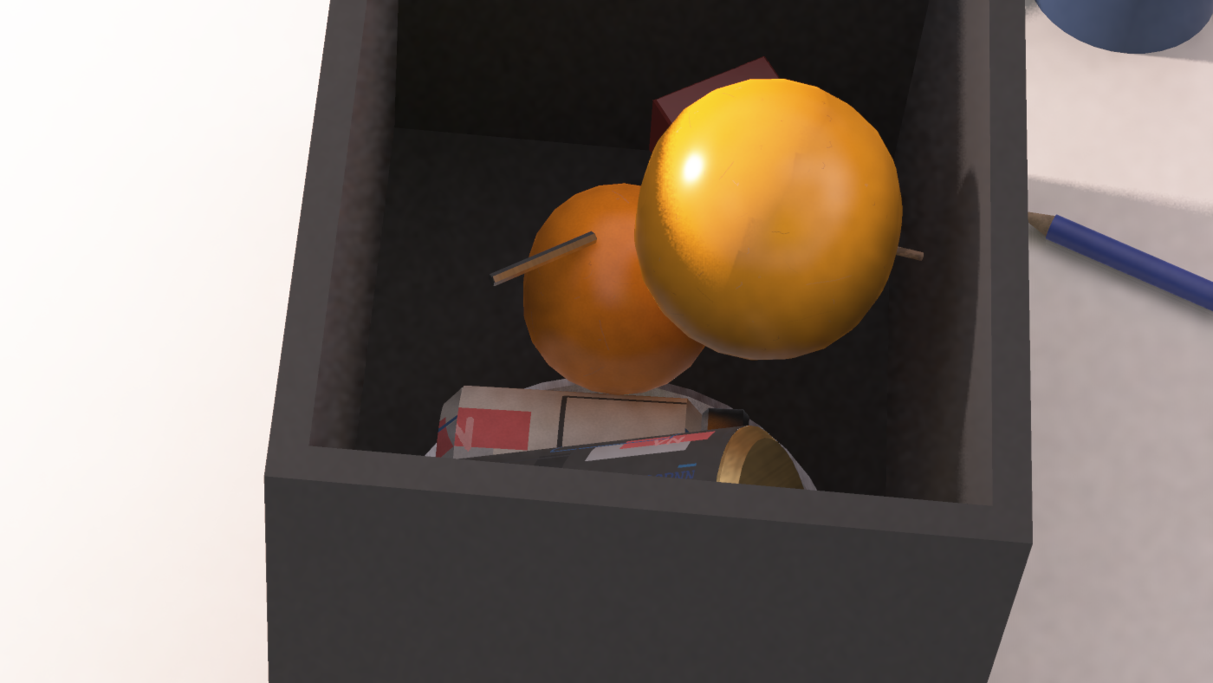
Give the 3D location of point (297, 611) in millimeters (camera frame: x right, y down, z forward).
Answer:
(-85, 74, 942)

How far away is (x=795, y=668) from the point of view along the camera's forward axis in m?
0.952

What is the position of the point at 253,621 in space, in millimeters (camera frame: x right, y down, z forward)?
(-115, 91, 1114)

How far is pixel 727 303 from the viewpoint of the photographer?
3.199 ft

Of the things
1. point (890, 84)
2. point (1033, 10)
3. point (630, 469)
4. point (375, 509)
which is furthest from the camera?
point (1033, 10)

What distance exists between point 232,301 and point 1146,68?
353 mm

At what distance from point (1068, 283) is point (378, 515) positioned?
39.3 cm

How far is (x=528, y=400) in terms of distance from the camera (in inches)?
42.59

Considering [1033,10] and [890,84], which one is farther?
[1033,10]

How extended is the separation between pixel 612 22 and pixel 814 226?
23.2 centimetres

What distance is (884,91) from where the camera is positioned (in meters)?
1.198

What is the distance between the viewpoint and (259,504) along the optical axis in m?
1.140

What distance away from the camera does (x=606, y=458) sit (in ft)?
3.261

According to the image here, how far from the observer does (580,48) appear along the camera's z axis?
1.189 m

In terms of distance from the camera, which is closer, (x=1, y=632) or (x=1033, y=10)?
(x=1, y=632)

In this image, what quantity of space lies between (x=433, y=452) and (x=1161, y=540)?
248 mm

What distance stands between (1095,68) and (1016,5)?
284 millimetres

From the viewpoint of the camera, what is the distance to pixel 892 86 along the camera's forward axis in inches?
47.07

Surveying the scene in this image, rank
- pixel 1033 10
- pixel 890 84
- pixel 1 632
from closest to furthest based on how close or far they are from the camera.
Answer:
pixel 1 632, pixel 890 84, pixel 1033 10

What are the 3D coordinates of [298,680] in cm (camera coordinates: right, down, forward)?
(-8.7, 9.6, 97.4)

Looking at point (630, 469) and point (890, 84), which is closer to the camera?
point (630, 469)

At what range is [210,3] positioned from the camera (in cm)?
126.2

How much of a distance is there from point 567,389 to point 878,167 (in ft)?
0.644
